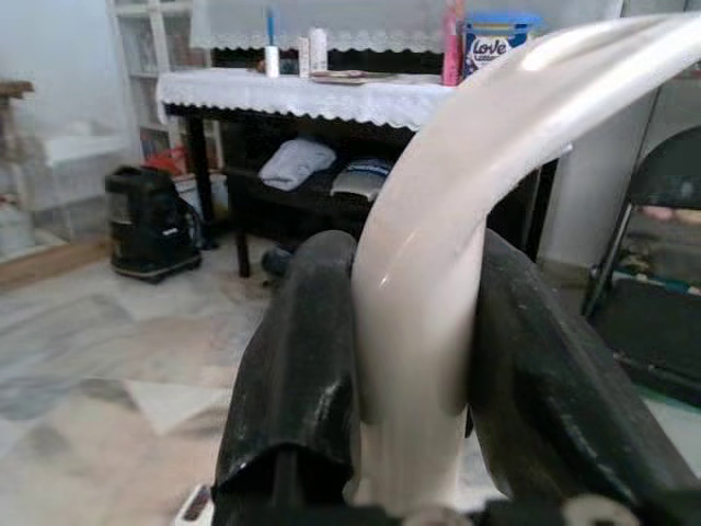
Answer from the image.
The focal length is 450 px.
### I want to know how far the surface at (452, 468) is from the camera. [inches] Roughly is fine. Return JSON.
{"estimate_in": 3}

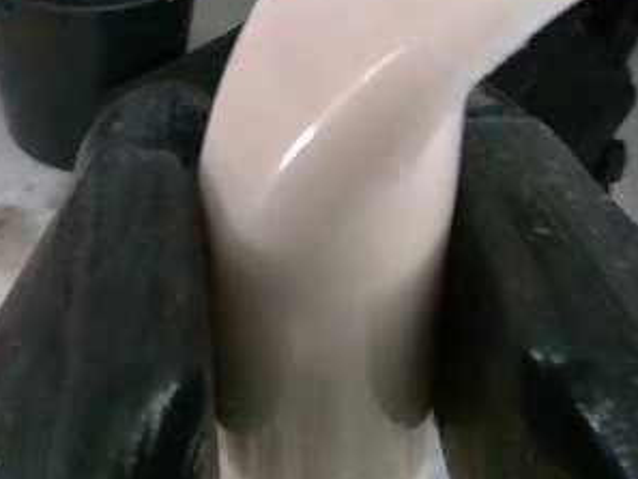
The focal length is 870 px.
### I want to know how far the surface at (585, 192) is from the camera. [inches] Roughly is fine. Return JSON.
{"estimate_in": 3}

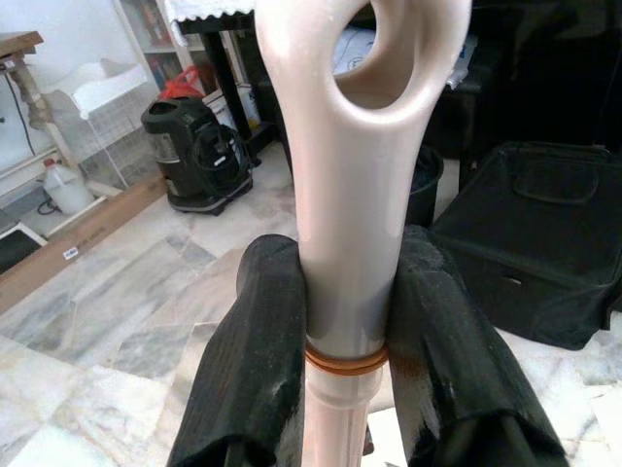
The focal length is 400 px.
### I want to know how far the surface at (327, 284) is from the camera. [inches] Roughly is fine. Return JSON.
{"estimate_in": 3}

